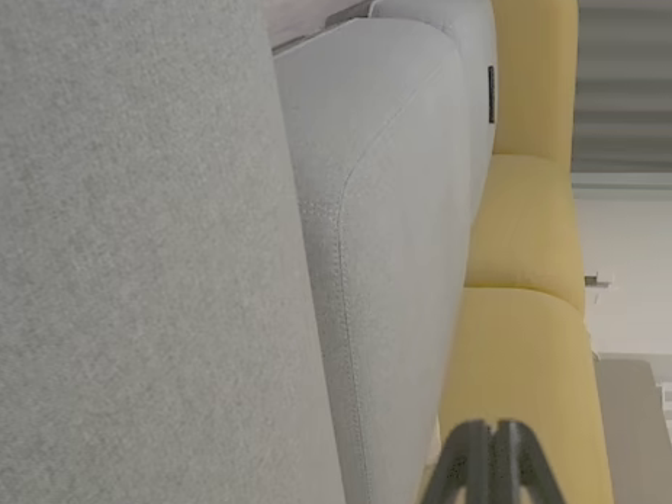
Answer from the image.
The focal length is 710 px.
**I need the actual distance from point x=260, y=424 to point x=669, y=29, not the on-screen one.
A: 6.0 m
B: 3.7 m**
B

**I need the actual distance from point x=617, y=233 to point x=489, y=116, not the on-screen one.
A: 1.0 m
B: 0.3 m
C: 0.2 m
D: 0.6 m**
A

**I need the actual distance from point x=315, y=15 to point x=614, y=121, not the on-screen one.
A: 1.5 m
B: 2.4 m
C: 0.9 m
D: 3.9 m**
B

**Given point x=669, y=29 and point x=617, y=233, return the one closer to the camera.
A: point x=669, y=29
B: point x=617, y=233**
B

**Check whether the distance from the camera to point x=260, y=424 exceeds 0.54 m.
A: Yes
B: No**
B

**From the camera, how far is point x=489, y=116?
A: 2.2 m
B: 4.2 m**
A

